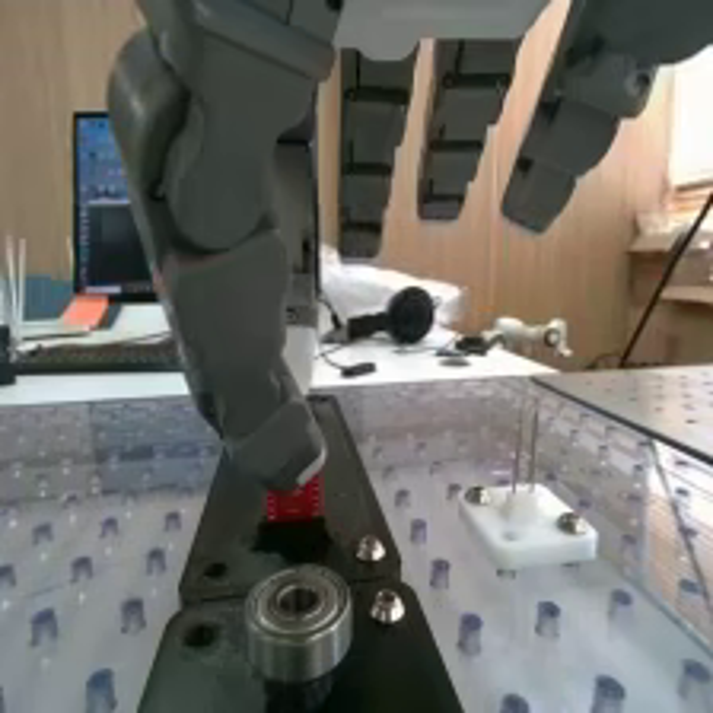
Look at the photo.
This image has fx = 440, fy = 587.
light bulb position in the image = Can't see any light bulb
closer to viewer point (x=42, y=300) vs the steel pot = Not found
